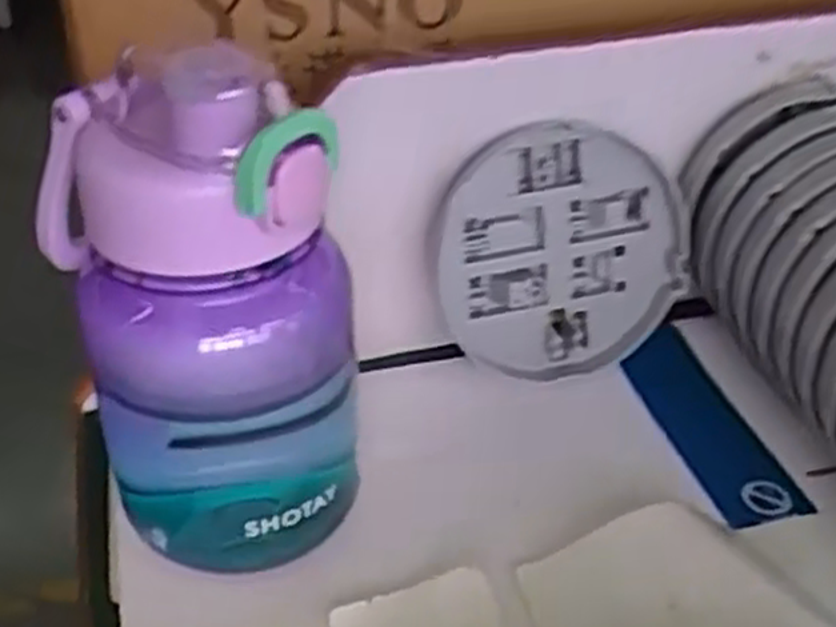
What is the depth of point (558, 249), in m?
0.419
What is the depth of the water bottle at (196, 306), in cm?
33.5
